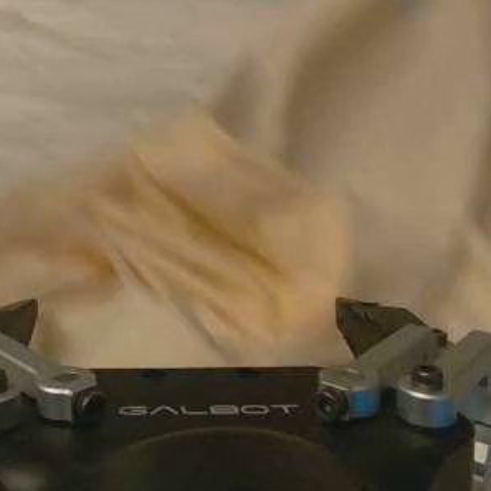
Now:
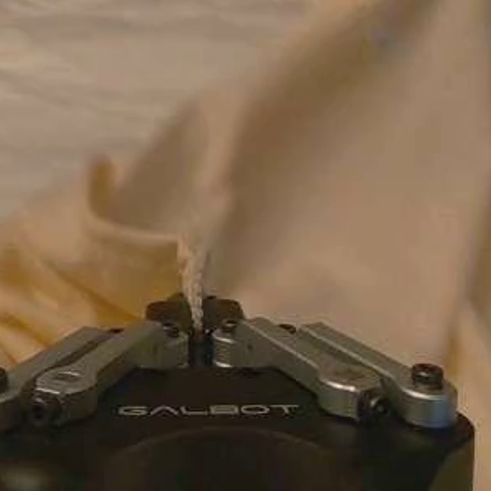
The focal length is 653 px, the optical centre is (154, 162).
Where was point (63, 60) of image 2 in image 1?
[94, 16]
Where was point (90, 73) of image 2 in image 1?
[121, 29]
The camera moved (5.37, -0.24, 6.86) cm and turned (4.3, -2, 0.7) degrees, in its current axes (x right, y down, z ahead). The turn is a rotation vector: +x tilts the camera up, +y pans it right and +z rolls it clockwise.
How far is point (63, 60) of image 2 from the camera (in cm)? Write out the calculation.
Same point in image 1: (94, 16)
Lens distortion: small
Corrected for the turn = (94, 16) rotated by (-4.3, 2, -0.7) degrees = (116, 68)
Parallax in x = 116 - 63 = 53 px
Pixels from centre = 116 - 154 = -38 px
Depth = (focal length * move right - pixels from centre * move ahead) / parallax = (653 * 5.37 - (-38) * 6.86) / 53 = (3506.61 - (-260.68)) / 53 = 3767.29 / 53 = 71.1 cm
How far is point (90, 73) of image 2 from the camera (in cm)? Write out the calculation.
Same point in image 1: (121, 29)
Lens distortion: small
Corrected for the turn = (121, 29) rotated by (-4.3, 2, -0.7) degrees = (143, 80)
Parallax in x = 143 - 90 = 53 px
Pixels from centre = 143 - 154 = -11 px
Depth = (focal length * move right - pixels from centre * move ahead) / parallax = (653 * 5.37 - (-11) * 6.86) / 53 = (3506.61 - (-75.46)) / 53 = 3582.07 / 53 = 67.6 cm
